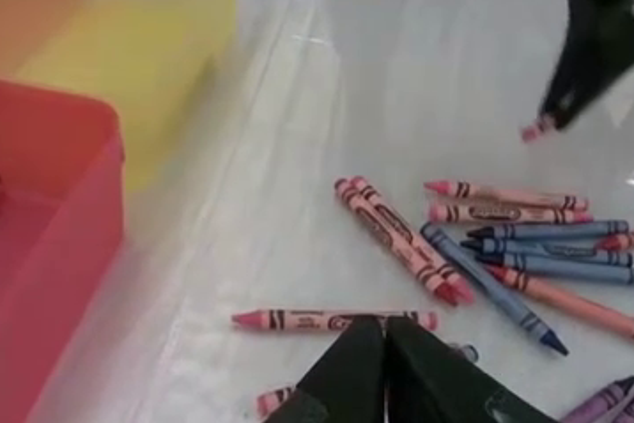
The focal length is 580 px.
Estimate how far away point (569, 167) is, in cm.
35.9
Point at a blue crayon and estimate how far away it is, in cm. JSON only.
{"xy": [503, 298], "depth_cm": 27.9}
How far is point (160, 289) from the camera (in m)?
0.266
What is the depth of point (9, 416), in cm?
20.4
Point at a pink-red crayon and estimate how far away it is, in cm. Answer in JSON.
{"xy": [369, 193], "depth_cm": 30.9}
